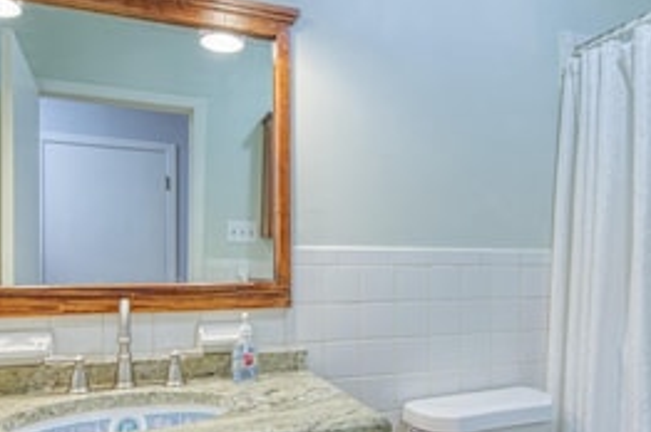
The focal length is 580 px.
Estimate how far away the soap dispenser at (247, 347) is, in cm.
146.3
